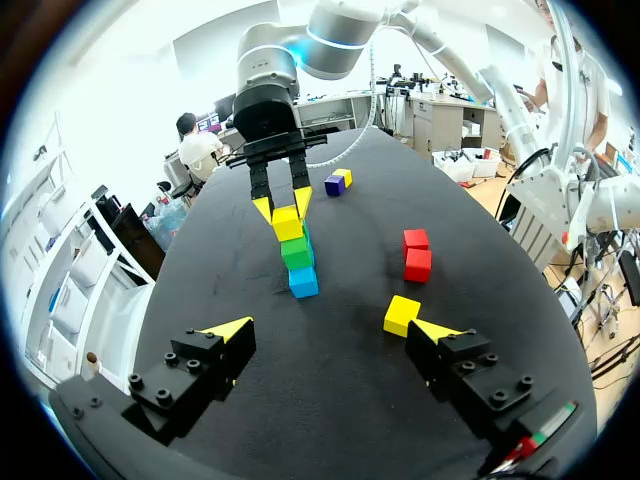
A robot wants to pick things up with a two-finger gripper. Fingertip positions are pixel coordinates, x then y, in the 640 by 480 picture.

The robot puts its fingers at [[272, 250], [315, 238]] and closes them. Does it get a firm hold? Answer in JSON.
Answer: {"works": true}

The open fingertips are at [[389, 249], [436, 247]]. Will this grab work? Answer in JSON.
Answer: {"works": true}

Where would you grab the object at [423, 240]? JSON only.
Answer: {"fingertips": [[396, 259], [434, 260]]}

